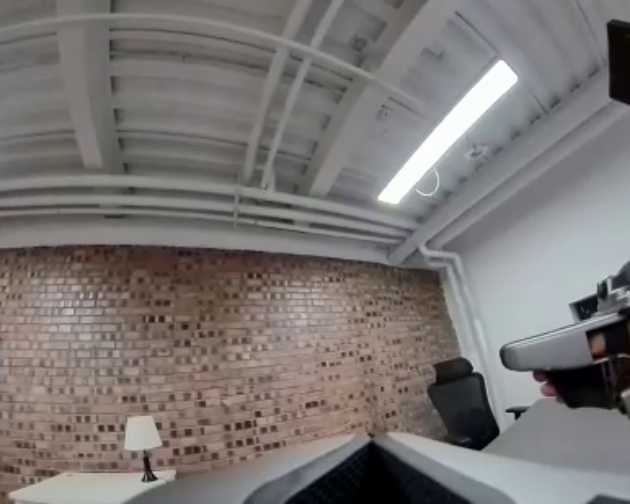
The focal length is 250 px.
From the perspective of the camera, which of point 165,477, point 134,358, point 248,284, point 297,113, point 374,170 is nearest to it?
point 165,477

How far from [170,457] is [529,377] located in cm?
295.2

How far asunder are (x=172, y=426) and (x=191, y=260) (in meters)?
1.20

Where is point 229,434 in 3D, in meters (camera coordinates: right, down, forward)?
(-0.614, 1.155, 1.308)

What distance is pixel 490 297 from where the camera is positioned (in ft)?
6.82

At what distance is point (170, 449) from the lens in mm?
1139

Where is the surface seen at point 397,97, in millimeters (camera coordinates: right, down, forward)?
(537, -1131, 1636)

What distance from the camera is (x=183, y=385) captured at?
1393 millimetres

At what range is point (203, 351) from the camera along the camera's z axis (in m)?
1.56

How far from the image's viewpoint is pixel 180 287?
5.734 feet

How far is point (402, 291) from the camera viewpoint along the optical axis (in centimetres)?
250.9

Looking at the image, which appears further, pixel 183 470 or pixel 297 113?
pixel 297 113

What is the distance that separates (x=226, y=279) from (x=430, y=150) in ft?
5.48

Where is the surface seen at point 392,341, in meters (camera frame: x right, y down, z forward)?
(0.729, 0.835, 2.129)

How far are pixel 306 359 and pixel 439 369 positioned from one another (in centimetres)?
106.0

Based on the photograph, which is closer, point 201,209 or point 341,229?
point 201,209

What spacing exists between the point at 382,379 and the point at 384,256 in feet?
4.34

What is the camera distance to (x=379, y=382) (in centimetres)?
186.1

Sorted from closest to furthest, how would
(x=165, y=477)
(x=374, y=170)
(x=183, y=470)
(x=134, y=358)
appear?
(x=165, y=477)
(x=183, y=470)
(x=134, y=358)
(x=374, y=170)

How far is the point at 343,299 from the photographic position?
7.190 ft

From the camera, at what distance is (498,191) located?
1.71 metres

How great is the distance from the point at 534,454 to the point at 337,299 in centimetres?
181.8

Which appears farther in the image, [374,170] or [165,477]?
[374,170]
